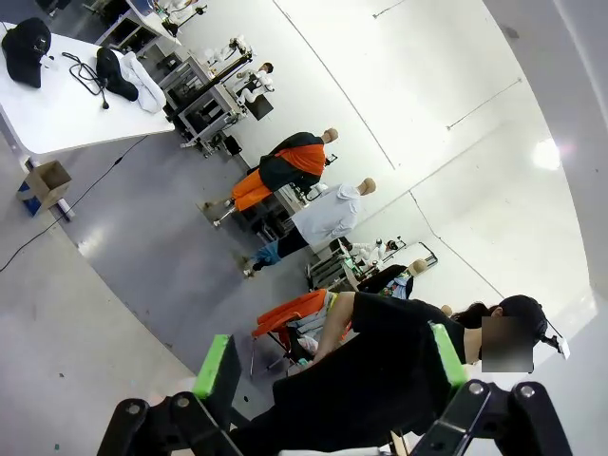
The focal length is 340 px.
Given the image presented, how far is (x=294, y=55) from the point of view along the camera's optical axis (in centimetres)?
530.9

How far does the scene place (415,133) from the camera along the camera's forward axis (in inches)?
226.04

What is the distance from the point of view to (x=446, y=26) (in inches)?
189.19

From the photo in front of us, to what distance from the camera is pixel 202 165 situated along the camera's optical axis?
4.46 metres

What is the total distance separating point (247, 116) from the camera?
5.75 m

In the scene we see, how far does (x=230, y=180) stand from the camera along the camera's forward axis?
5160 mm

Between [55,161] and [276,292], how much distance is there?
2967 millimetres

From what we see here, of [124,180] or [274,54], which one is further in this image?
[274,54]

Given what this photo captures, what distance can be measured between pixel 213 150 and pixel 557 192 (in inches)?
227.09

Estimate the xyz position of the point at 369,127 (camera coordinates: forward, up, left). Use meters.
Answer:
(5.744, 2.060, -1.004)

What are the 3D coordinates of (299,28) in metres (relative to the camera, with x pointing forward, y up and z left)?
(5.077, 3.713, 0.211)

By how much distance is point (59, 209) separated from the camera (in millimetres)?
1700

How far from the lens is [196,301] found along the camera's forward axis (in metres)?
2.57

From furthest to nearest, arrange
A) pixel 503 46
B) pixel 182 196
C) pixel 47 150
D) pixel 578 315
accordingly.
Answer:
pixel 503 46
pixel 182 196
pixel 578 315
pixel 47 150

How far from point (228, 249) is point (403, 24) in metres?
4.72

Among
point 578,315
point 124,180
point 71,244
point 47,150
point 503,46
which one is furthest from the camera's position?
point 503,46

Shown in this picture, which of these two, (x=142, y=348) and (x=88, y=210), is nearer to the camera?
(x=142, y=348)

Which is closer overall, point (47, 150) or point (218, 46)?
point (47, 150)

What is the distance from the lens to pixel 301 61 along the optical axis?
5.34 metres

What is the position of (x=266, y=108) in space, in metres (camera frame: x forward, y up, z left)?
(4.732, 1.994, 0.667)

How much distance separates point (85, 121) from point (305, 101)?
521.7cm

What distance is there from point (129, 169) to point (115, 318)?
1.59m

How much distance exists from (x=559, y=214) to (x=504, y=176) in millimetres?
1773
